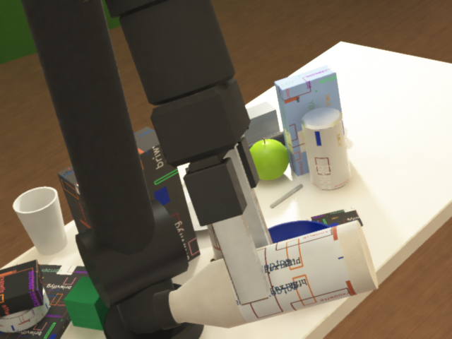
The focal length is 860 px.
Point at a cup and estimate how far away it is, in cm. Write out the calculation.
Pixel: (43, 219)
Edge pixels: (30, 190), (60, 250)
Apparent size = sqrt((60 - 30)^2 + (250 - 190)^2) = 67 px
Real size ≈ 10.9 cm
Distance = focal length * real size / apparent size = 860 * 10.9 / 67 = 139.9 cm
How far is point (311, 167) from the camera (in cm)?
139.0
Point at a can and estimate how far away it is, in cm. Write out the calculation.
Pixel: (326, 148)
Edge pixels: (319, 108), (333, 189)
Apparent size = sqrt((333 - 319)^2 + (189 - 108)^2) = 82 px
Real size ≈ 13.4 cm
Distance = focal length * real size / apparent size = 860 * 13.4 / 82 = 140.5 cm
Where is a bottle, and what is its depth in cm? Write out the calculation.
Pixel: (287, 277)
Edge pixels: (155, 313), (370, 253)
Apparent size = sqrt((370 - 155)^2 + (313 - 253)^2) = 223 px
Real size ≈ 17.4 cm
Distance = focal length * real size / apparent size = 860 * 17.4 / 223 = 67.1 cm
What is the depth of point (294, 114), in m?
1.394
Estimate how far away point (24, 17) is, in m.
4.640
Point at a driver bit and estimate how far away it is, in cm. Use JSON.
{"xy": [286, 195], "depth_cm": 140.2}
